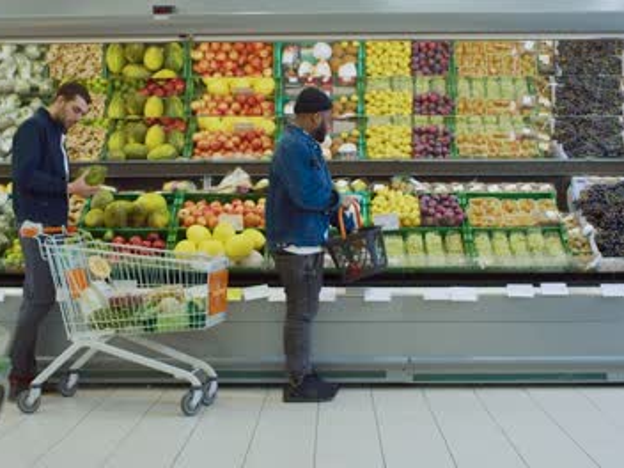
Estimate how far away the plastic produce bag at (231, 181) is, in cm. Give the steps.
Endpoints: (214, 187), (251, 182)
True size ~ 23.4 cm
Size in pixels = sqrt((251 - 214)**2 + (187 - 182)**2) = 37 px
Focal length ~ 900 px
Distance from the camera = focal length * true size / size in pixels = 900 * 23.4 / 37 = 569.2 cm
